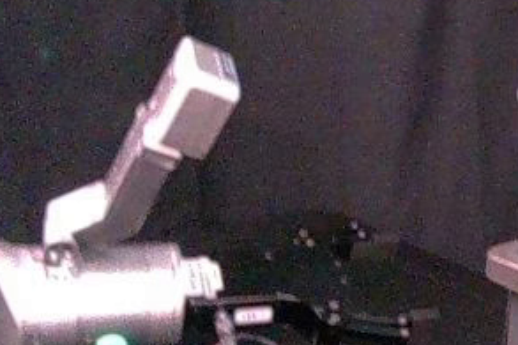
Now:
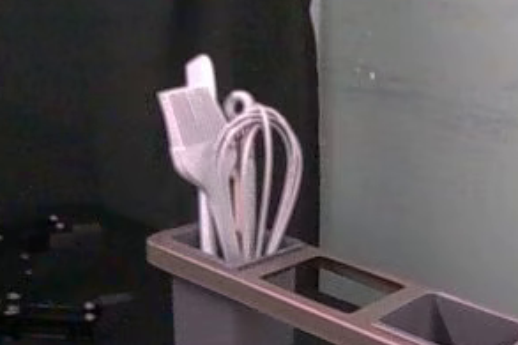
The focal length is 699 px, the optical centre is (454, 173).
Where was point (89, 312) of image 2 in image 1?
[403, 327]
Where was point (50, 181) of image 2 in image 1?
[305, 189]
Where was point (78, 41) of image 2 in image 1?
[338, 54]
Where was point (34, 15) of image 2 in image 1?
[302, 28]
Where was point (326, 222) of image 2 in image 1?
out of view
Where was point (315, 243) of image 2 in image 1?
out of view
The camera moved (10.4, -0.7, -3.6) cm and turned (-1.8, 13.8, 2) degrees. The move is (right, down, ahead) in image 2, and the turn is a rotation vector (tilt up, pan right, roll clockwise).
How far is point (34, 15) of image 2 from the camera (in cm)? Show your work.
Match in image 1: (302, 28)
Lens distortion: too large to triangulate
Depth ~ 80.1 cm
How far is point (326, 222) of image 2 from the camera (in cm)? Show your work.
Match in image 1: out of view, so can't triangulate
Depth ~ 107.9 cm
